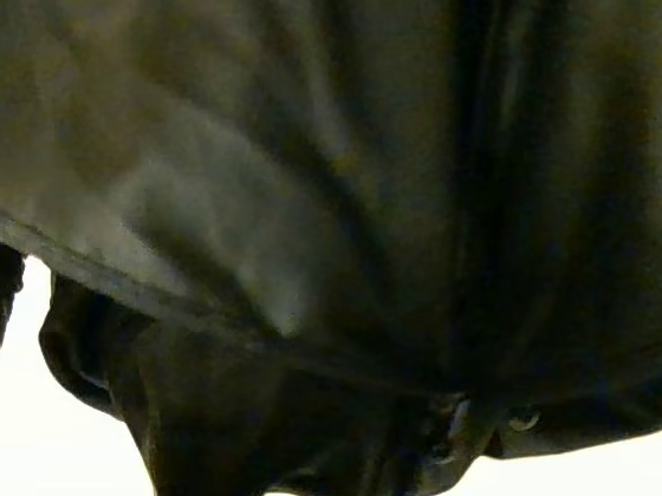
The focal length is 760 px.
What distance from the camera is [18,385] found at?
0.291 m

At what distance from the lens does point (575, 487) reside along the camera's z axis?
0.313m

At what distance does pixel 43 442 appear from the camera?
0.294 meters

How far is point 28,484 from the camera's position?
0.294 metres
